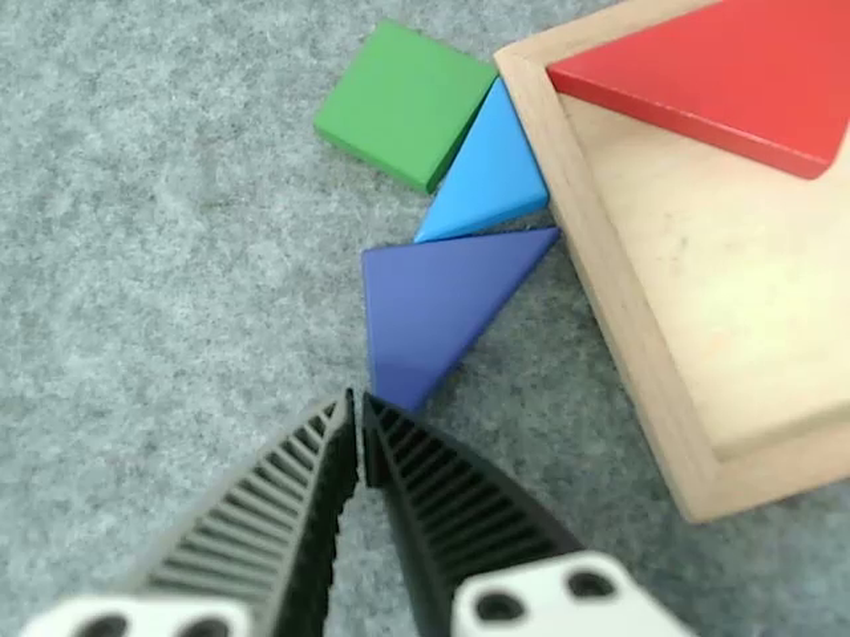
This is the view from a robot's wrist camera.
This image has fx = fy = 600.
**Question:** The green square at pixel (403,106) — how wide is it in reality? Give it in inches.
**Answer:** 1.4

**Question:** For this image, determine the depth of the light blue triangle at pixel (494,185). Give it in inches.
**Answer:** 5.6

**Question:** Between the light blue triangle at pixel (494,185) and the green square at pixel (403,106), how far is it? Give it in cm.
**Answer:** 3.1

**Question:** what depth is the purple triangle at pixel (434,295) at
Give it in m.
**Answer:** 0.139

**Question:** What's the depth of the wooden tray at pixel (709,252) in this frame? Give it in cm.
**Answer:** 13.9

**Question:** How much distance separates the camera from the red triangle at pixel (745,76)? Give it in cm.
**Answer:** 14.1

